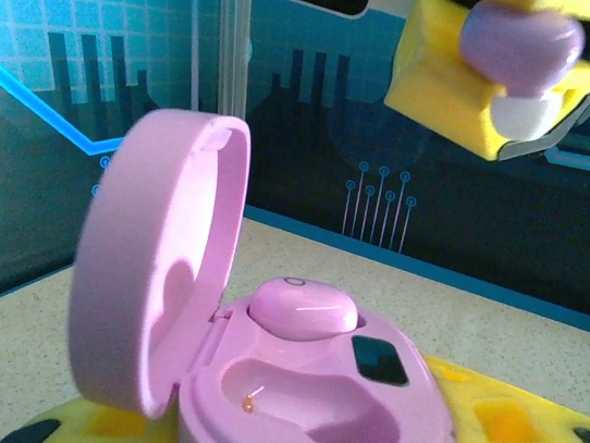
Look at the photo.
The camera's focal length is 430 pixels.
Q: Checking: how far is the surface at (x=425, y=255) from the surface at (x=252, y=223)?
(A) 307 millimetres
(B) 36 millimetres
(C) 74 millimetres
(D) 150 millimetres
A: (A)
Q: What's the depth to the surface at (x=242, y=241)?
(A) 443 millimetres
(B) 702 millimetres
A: (B)
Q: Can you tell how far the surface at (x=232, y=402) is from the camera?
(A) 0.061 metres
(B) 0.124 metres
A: (A)
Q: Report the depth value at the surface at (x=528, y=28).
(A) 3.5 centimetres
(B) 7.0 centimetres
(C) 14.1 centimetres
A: (B)
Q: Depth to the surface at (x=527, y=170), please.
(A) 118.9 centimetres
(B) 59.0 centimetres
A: (B)
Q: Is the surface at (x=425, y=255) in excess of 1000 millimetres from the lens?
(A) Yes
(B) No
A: (B)
